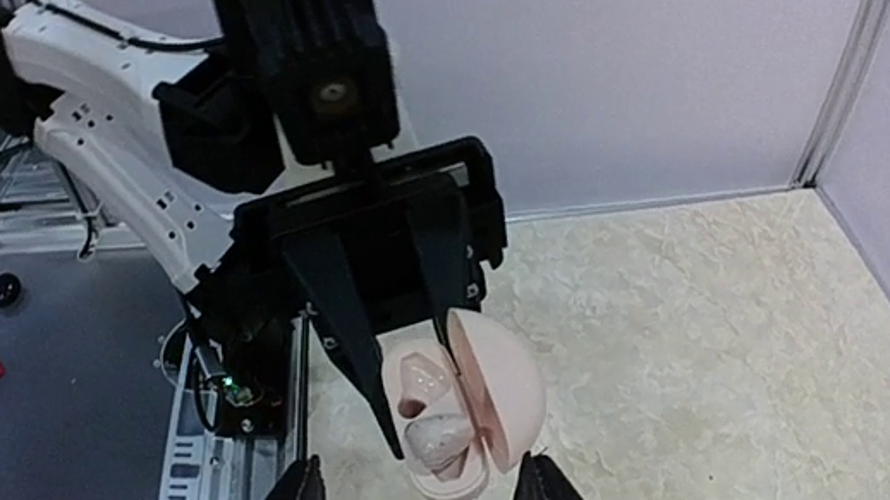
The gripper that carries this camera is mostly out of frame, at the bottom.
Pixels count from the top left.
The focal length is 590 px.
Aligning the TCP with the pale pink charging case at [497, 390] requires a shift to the right.
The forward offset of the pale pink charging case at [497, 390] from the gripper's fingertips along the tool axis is 4 centimeters.
